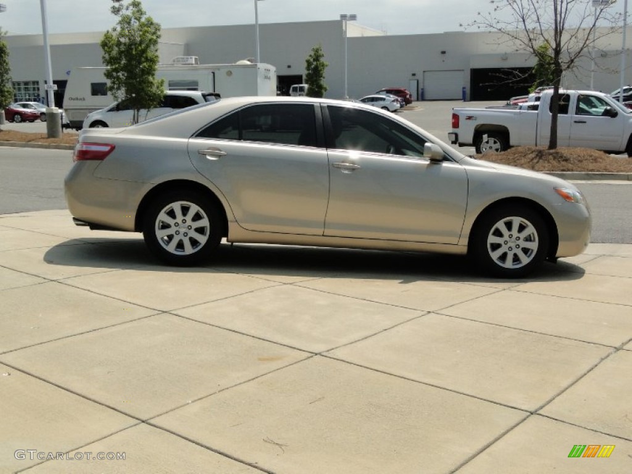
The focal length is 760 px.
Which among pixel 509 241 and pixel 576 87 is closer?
pixel 509 241

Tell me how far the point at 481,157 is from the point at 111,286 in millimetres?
13066

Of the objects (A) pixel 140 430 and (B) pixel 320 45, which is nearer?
(A) pixel 140 430

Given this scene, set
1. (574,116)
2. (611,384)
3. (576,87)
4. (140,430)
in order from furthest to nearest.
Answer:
(576,87) → (574,116) → (611,384) → (140,430)

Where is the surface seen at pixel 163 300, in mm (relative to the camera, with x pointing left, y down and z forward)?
(1168, 485, 5848)

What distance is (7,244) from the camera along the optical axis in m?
7.86

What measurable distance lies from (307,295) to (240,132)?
187 centimetres

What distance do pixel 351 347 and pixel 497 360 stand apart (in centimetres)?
91

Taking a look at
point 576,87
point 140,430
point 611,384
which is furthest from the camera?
point 576,87

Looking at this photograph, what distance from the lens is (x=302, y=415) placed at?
386 centimetres

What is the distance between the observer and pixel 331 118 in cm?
715

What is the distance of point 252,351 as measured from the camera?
475 cm

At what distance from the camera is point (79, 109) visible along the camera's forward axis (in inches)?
1324

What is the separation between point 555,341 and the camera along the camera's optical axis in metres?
5.10

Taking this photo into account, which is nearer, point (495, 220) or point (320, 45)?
point (495, 220)

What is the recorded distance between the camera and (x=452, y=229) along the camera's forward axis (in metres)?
6.96

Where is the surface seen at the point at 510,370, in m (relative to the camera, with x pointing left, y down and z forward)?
(-1.16, 0.80, 4.55)

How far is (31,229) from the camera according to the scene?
8875 millimetres

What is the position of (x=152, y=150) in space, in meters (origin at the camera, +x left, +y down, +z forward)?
(1.50, -0.79, 7.00)

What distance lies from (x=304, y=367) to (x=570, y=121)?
15985 millimetres

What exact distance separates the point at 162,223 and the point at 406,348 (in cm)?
301

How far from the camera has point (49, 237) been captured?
328 inches

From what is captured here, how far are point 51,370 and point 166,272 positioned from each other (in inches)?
97.7
